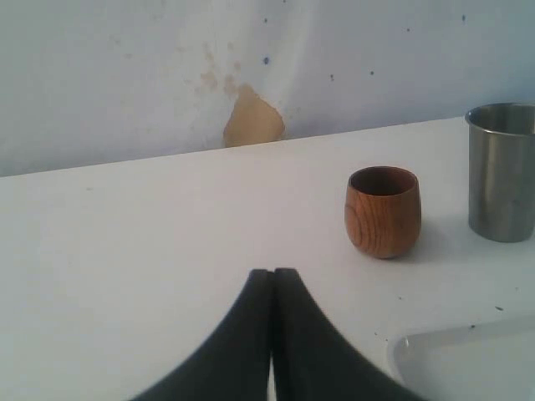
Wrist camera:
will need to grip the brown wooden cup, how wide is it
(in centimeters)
7.1
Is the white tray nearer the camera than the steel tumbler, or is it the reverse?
white tray
